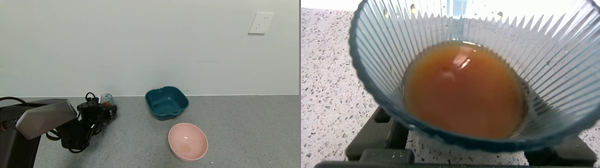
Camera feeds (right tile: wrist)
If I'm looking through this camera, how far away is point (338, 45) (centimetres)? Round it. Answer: Approx. 19cm
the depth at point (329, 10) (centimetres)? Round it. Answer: Approx. 22cm
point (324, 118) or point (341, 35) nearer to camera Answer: Point (324, 118)
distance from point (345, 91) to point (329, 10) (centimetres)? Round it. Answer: Approx. 15cm
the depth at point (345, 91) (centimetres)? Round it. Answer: Approx. 15cm
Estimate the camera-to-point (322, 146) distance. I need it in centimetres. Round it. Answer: Approx. 13cm
